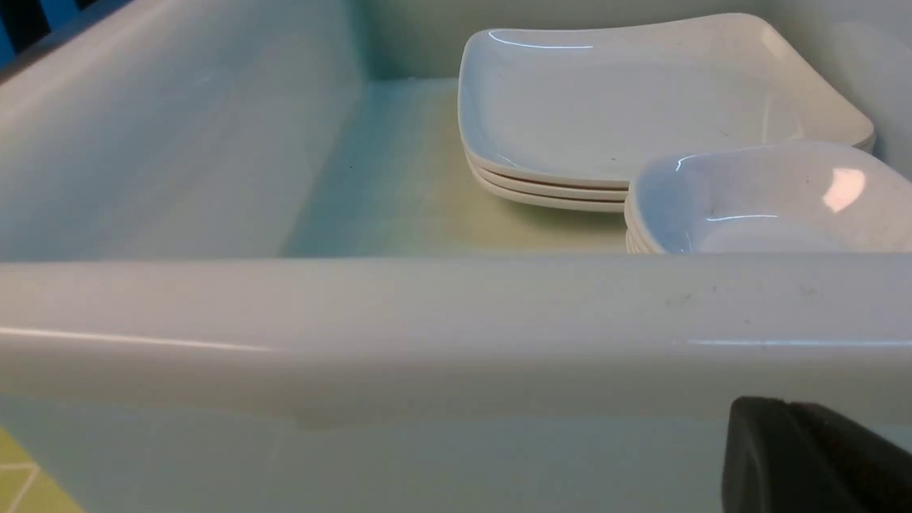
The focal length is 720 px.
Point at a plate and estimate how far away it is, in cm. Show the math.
Pixel: (586, 101)
Endpoints: (459, 115), (835, 90)
Span in pixels = √((835 − 459)² + (115 − 90)²) = 377 px
Real span ≈ 23.4 cm
Depth = focal length × real span / span in pixels = 720 × 23.4 / 377 = 44.7 cm
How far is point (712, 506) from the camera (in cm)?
16.2
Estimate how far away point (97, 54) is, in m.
0.26
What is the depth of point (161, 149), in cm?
28.8
